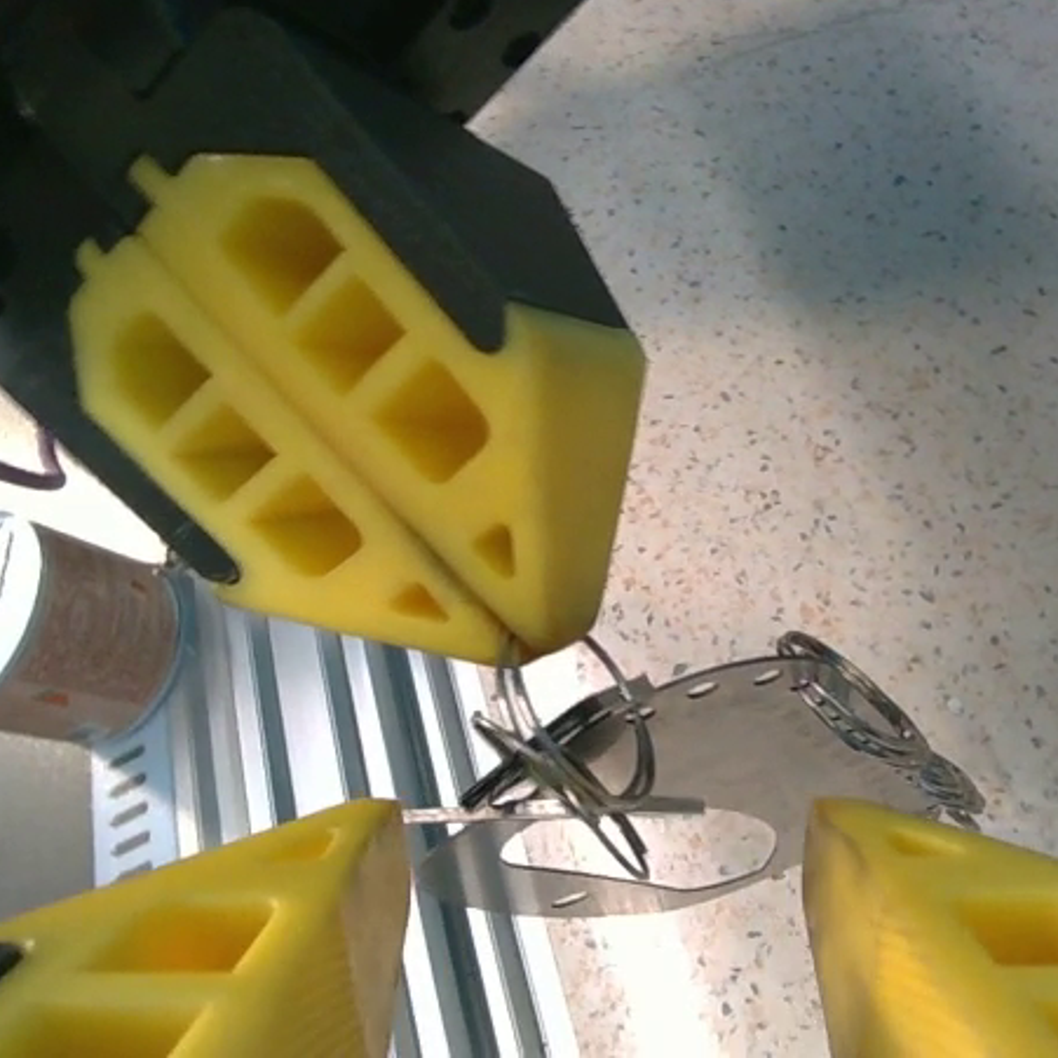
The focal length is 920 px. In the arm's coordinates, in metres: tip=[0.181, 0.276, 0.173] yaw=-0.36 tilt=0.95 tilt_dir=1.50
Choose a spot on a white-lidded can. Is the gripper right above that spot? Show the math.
White-lidded can: at (38, 622)
Where the gripper would land: (848, 894)
Gap right in the picture ≈ -0.238 m
Gap up in the picture ≈ 0.085 m
Picture right, in the arm's axes = (cos(yaw), sin(yaw)) = (cos(-0.36), sin(-0.36)) = (0.936, -0.352)
Picture up, in the arm's axes = (-sin(yaw), cos(yaw)) = (0.352, 0.936)
Move = gap right * picture right + gap up * picture up = -0.238 * (0.936, -0.352) + 0.085 * (0.352, 0.936) = (-0.193, 0.163) m
New position = tip + move = (0.181, 0.276) + (-0.193, 0.163) = (-0.012, 0.439) m
Distance to move = sqrt((-0.193)^2 + 0.163^2) = 0.253 m
Lined up (within 0.02 m)? 0.253 >= 0.02, so no
